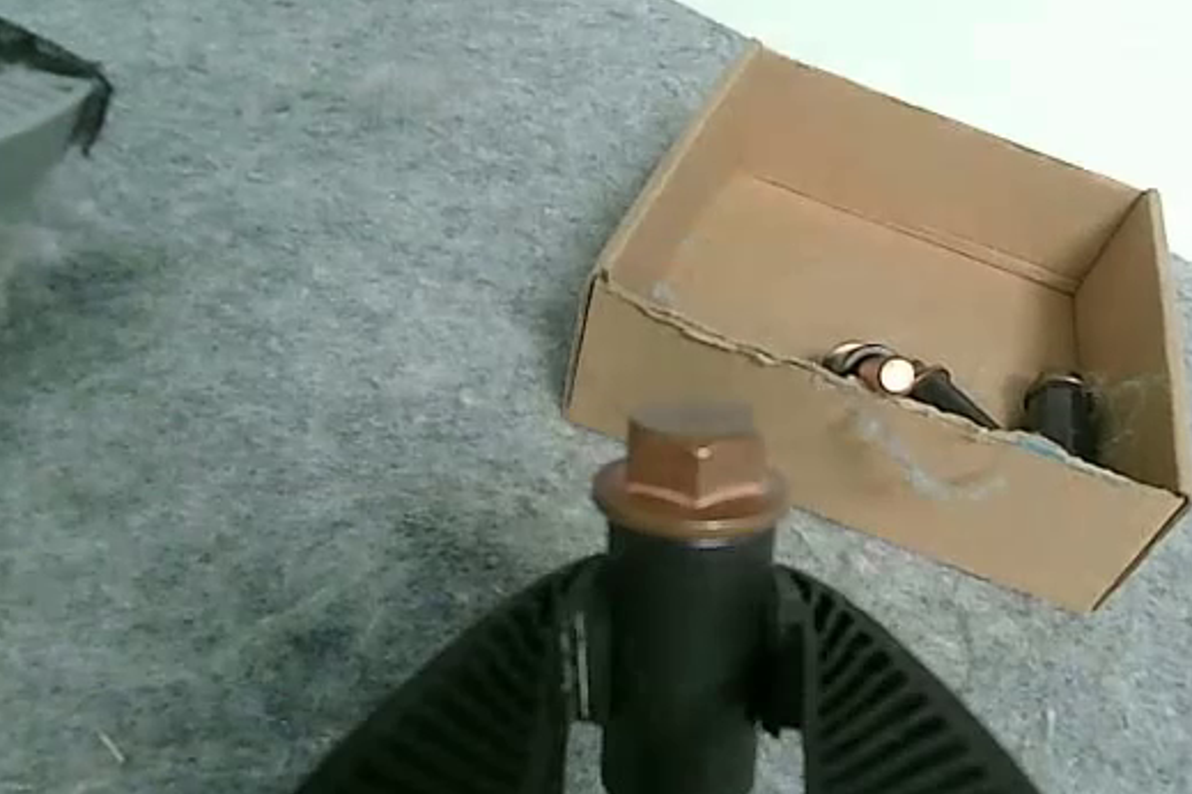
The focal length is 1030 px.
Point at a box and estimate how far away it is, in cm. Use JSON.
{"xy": [821, 212], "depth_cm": 38.0}
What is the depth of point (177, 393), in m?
0.248
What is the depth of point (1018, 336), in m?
0.356
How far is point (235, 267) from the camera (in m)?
0.283
